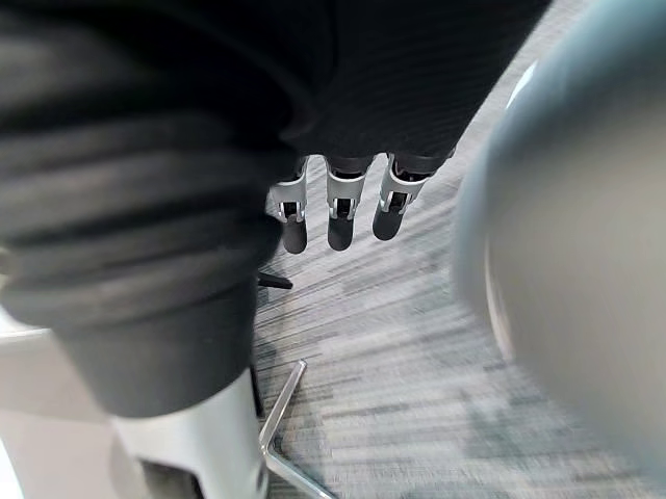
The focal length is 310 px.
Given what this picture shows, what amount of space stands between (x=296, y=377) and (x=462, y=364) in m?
0.372

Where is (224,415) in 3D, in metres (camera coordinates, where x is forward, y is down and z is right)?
(0.067, 0.032, -0.021)

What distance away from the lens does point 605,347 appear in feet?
0.500

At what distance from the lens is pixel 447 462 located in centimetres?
57.5

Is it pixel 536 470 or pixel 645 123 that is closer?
pixel 645 123

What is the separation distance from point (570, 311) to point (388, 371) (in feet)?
1.694

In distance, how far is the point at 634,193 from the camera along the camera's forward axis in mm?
131

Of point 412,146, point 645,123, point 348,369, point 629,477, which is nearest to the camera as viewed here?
point 412,146

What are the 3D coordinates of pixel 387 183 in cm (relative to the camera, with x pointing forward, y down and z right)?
(13.4, -3.4, 2.7)

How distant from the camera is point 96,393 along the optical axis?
60 mm

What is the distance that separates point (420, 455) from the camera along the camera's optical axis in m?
0.601

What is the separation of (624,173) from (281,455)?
85.2 centimetres

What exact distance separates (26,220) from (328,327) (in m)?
0.698

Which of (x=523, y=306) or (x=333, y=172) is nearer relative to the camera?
(x=333, y=172)

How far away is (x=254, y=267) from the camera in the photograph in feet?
0.203

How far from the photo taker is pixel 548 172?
0.155 meters

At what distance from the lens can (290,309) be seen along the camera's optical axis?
0.780 m

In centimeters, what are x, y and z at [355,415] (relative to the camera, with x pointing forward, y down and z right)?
(67.7, 32.5, 6.8)

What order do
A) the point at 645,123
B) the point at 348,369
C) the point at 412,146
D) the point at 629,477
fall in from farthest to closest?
1. the point at 348,369
2. the point at 629,477
3. the point at 645,123
4. the point at 412,146

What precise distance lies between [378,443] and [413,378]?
0.163 m

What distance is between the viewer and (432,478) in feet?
1.932

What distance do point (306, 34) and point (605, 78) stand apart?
0.155 metres
